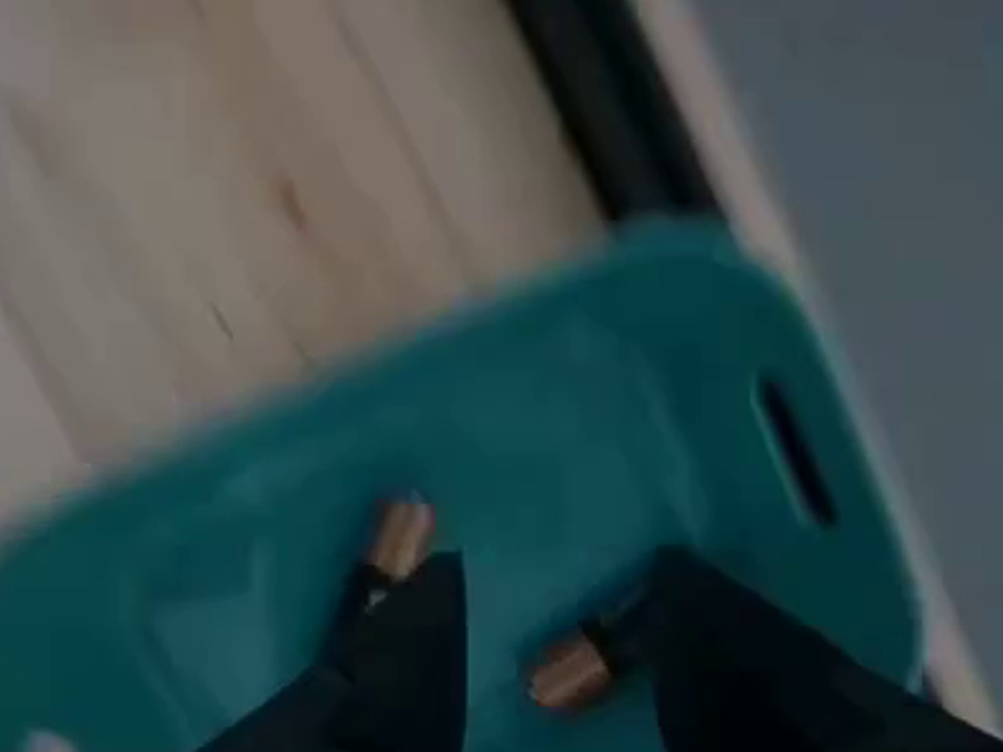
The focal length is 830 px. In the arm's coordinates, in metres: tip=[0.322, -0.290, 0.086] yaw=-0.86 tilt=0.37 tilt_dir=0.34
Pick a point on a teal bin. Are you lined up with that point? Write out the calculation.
Teal bin: at (482, 535)
Going straight down, the gripper lands at: (455, 509)
Gap right in the image ≈ 0.006 m
Gap up in the image ≈ -0.007 m
Image right, in the arm's axes = (cos(yaw), sin(yaw)) = (cos(-0.86), sin(-0.86)) = (0.652, -0.758)
Image up, in the arm's axes = (-sin(yaw), cos(yaw)) = (0.758, 0.652)
Move = gap right × image right + gap up × image up = 0.006 × (0.652, -0.758) + (-0.007) × (0.758, 0.652) = (-0.001, -0.009) m
Target = tip + move = (0.322, -0.290) + (-0.001, -0.009) = (0.321, -0.299) m
Distance to move = √((-0.001)² + (-0.009)²) = 0.009 m
Lined up (within 0.02 m)? 0.009 < 0.02, so yes
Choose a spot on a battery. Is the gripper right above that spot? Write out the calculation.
Battery: at (568, 672)
Going straight down, the gripper lands at: (455, 509)
Gap right in the image ≈ 0.026 m
Gap up in the image ≈ -0.038 m
Image right, in the arm's axes = (cos(yaw), sin(yaw)) = (cos(-0.86), sin(-0.86)) = (0.652, -0.758)
Image up, in the arm's axes = (-sin(yaw), cos(yaw)) = (0.758, 0.652)
Move = gap right × image right + gap up × image up = 0.026 × (0.652, -0.758) + (-0.038) × (0.758, 0.652) = (-0.012, -0.044) m
Target = tip + move = (0.322, -0.290) + (-0.012, -0.044) = (0.310, -0.334) m
Distance to move = √((-0.012)² + (-0.044)²) = 0.046 m
Lined up (within 0.02 m)? 0.046 ≥ 0.02, so no
